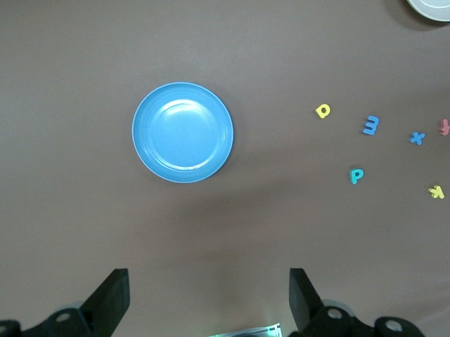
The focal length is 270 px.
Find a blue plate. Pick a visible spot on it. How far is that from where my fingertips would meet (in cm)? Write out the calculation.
Where the fingertips would meet: pixel (210, 274), depth ~ 16.4 cm
Blue plate: pixel (181, 122), depth ~ 54.4 cm
Forward = object depth - fingertip depth = 54.4 - 16.4 = 38.0 cm
Right of the fingertips ~ -8.0 cm
Down from the fingertips ~ -16.0 cm
Straight-line distance = sqrt(forward**2 + right**2 + down**2) = sqrt(38.0**2 + (-8.0)**2 + (-16.0)**2) = 42.0 cm
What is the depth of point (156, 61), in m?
0.522
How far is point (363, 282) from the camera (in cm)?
64.8
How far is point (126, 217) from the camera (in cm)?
59.5
